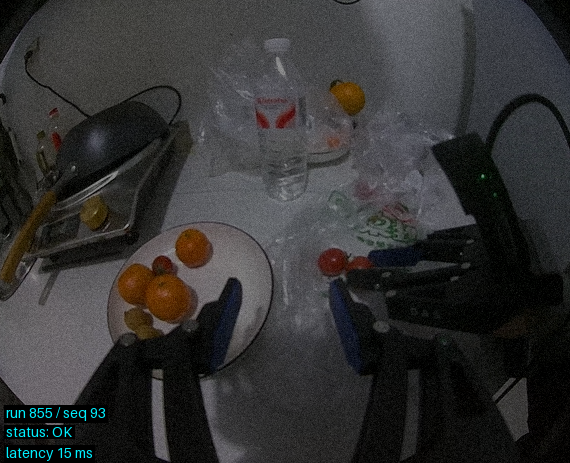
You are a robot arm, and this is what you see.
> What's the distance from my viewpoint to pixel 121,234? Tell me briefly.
Looking through the camera, pixel 121,234 is about 20 centimetres away.
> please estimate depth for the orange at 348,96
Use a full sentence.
Measured from the camera, the orange at 348,96 is 44 centimetres away.
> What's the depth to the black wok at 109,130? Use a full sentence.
From where the picture was taken, the black wok at 109,130 is about 27 centimetres away.
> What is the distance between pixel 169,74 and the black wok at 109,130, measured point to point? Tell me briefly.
Straight-line distance, pixel 169,74 to the black wok at 109,130: 28 centimetres.
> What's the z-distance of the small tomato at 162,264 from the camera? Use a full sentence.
From the lens, the small tomato at 162,264 is about 20 centimetres away.
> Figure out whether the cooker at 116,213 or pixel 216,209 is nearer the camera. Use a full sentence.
Pixel 216,209 and the cooker at 116,213 differ in depth, and the closer of them is the cooker at 116,213.
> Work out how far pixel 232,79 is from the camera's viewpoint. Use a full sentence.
In this image, the depth of pixel 232,79 is roughly 27 centimetres.
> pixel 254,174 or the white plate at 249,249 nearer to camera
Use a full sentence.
Of the two, pixel 254,174 and the white plate at 249,249, the one nearest the camera is the white plate at 249,249.
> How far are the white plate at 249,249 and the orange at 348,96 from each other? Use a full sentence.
Taking depth into account, the white plate at 249,249 and the orange at 348,96 are 45 centimetres apart.
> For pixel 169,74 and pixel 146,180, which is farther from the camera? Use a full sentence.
Of pixel 169,74 and pixel 146,180, the more remote from the camera is pixel 169,74.
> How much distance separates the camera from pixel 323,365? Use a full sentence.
In this image, the depth of pixel 323,365 is roughly 15 centimetres.
